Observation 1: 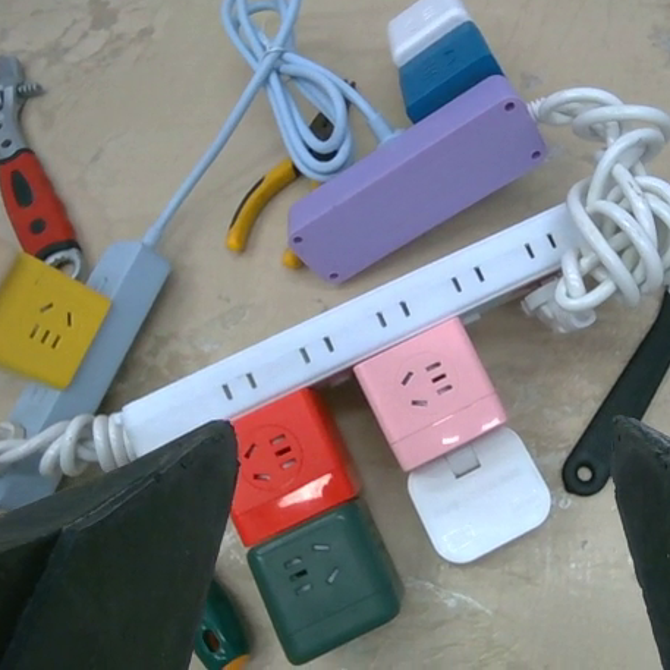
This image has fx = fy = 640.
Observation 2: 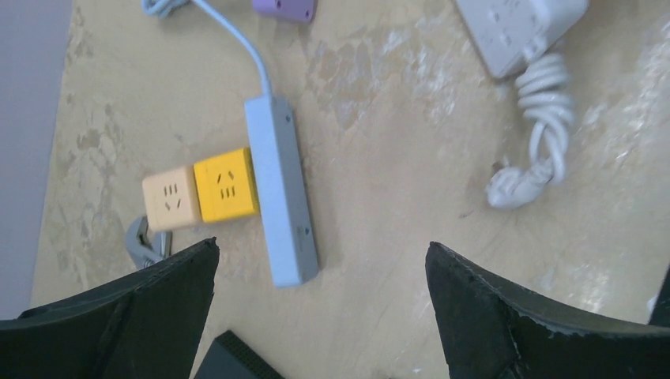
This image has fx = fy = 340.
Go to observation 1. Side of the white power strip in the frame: right.
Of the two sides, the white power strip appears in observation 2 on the right.
